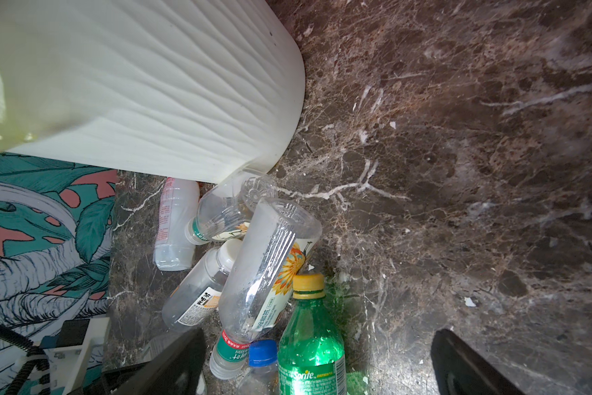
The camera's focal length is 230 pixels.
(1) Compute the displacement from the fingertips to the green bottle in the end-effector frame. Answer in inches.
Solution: I'd say 0.2 in left, 3.7 in down and 2.5 in forward.
